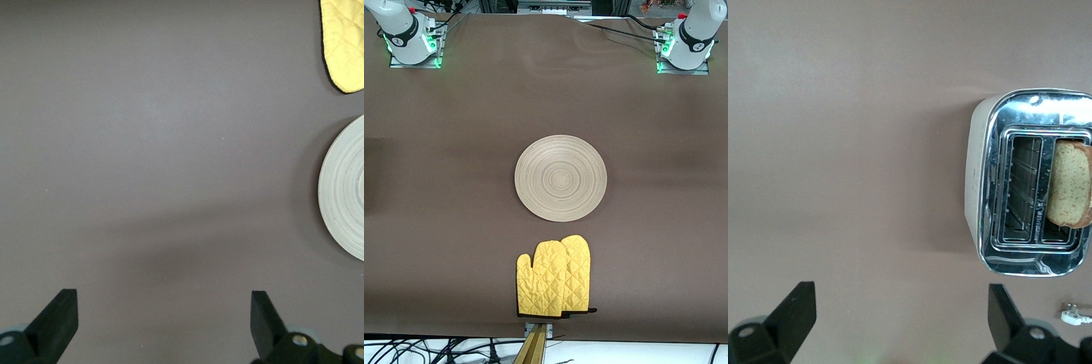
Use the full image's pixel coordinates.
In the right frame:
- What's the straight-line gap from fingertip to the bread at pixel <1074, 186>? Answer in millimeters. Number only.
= 270
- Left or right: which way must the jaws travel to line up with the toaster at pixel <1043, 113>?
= right
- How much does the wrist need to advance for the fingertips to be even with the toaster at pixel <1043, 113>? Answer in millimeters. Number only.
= 200
